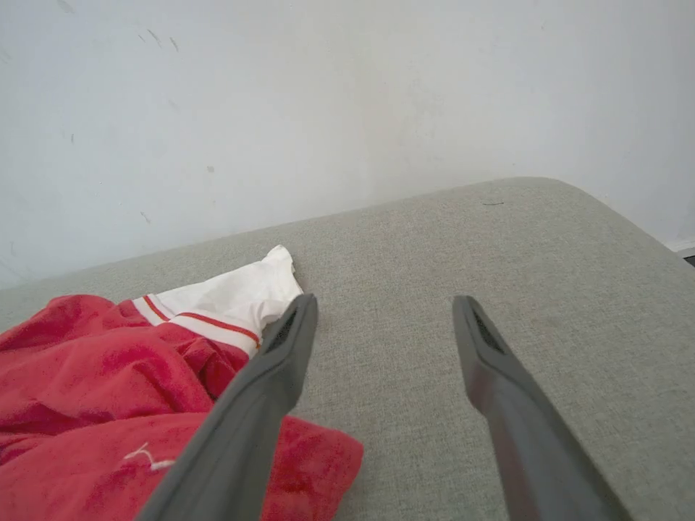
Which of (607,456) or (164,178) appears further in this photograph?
(164,178)

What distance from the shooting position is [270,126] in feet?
1.607

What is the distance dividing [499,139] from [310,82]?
27.8cm

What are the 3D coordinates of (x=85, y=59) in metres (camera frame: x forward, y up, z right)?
(0.439, 0.238, -0.310)

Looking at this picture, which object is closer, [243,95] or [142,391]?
[142,391]

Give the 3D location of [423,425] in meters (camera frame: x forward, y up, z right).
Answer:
(0.182, -0.086, 0.040)

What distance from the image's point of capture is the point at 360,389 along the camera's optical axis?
20.8cm

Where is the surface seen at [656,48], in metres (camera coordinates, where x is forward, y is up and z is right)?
(0.424, 0.290, 0.417)

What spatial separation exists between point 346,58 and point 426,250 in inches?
11.17

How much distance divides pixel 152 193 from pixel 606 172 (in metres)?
0.701

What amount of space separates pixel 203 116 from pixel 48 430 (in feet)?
1.317

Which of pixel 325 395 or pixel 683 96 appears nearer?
pixel 325 395

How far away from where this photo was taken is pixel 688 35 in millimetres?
413

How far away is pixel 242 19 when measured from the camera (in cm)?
41.7

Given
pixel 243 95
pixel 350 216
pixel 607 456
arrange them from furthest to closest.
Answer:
pixel 243 95 → pixel 350 216 → pixel 607 456

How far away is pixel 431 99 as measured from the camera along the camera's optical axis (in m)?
0.470

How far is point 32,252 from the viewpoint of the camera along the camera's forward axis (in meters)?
0.599

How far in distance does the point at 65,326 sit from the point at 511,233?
1.190 ft

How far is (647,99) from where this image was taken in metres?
0.463

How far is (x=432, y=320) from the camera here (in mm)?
240

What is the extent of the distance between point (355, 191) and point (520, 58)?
0.287 m

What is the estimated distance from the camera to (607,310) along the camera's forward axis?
0.213 meters

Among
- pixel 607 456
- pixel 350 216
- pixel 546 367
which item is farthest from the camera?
pixel 350 216
